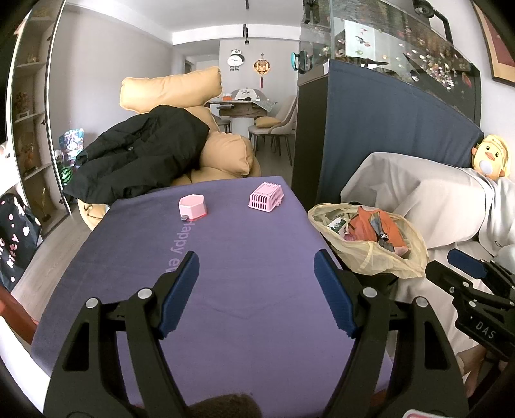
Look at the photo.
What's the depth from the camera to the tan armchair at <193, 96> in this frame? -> about 39.1 in
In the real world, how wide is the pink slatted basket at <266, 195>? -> about 3.0 in
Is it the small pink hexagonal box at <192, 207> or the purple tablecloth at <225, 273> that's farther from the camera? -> the small pink hexagonal box
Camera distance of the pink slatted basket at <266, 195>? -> about 17.1 in
